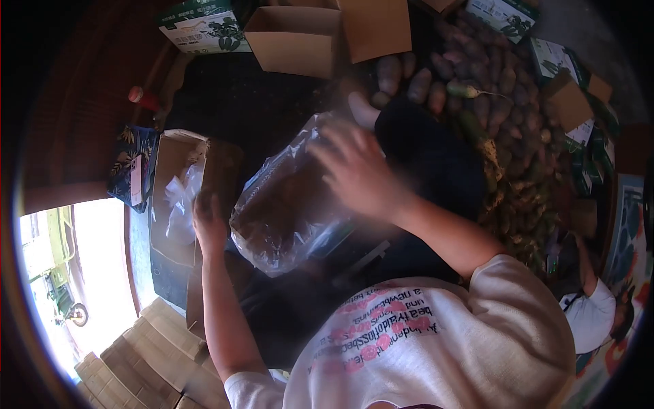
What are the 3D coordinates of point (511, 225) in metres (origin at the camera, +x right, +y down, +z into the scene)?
(0.793, 0.102, 0.741)

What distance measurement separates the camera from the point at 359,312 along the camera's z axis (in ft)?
0.978

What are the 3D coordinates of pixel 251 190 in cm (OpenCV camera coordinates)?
(-16.6, -2.3, 36.1)

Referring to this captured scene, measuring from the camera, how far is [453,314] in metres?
0.185

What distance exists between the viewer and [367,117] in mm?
547

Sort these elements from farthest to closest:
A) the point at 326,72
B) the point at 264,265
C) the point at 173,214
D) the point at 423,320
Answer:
the point at 326,72 > the point at 173,214 > the point at 264,265 > the point at 423,320

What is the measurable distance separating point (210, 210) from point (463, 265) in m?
0.424

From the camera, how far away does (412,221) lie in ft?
0.862

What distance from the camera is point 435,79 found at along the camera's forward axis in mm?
656

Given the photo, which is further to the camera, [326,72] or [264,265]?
[326,72]

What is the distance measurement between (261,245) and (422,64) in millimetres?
831

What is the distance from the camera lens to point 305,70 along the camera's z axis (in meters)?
0.601

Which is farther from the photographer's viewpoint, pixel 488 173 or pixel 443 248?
pixel 488 173

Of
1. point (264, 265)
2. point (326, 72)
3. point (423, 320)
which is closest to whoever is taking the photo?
point (423, 320)

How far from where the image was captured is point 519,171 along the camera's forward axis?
2.154ft

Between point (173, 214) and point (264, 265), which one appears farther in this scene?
point (173, 214)

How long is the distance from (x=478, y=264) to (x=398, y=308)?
0.135 metres

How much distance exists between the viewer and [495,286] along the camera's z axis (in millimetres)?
187

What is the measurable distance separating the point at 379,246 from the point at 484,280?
0.526 m

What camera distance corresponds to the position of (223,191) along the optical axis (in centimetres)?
48.8

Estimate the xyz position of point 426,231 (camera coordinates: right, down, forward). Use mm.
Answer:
(114, 38, 268)

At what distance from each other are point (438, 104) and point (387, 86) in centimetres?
19.1

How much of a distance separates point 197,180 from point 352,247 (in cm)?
54.3
